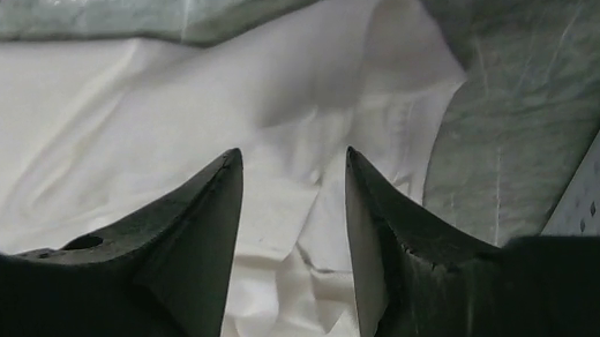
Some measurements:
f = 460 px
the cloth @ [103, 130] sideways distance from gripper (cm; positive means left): +9.0
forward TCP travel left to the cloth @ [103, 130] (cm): 4.2
